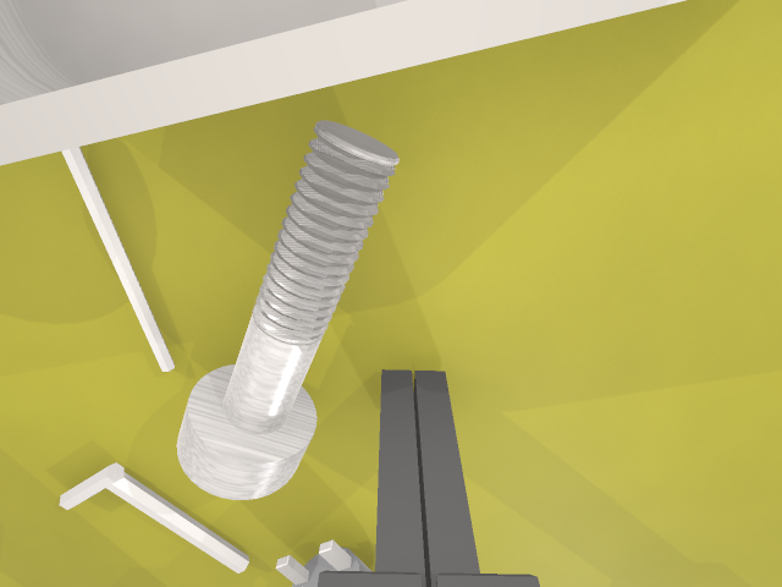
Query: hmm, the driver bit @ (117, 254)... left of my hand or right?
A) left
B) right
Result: A
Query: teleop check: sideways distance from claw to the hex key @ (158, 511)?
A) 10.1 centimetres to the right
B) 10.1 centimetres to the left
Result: B
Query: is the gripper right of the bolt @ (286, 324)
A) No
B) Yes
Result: B
